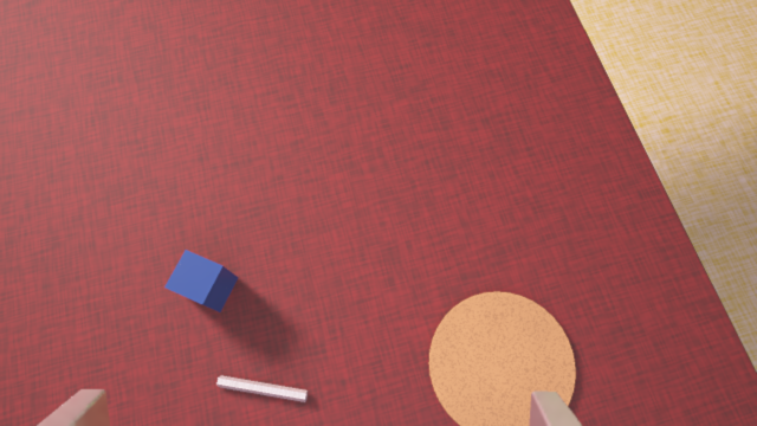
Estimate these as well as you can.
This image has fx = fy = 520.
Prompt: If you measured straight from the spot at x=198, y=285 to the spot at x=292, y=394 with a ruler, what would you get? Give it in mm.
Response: 97

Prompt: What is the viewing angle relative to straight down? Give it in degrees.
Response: 19

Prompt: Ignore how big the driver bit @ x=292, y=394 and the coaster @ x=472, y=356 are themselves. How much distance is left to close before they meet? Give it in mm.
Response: 85

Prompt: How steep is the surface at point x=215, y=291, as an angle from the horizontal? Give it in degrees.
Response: 89

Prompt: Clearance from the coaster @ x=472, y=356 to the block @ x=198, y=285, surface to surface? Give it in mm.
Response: 149

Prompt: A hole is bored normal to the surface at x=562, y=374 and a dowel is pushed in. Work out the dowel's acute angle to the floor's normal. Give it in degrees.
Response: 0

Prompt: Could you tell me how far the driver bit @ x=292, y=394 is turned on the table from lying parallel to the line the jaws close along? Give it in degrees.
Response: 9

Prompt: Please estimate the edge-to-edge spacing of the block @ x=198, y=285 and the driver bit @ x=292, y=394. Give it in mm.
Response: 44

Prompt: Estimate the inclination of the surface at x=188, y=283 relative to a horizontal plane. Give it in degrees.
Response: 0

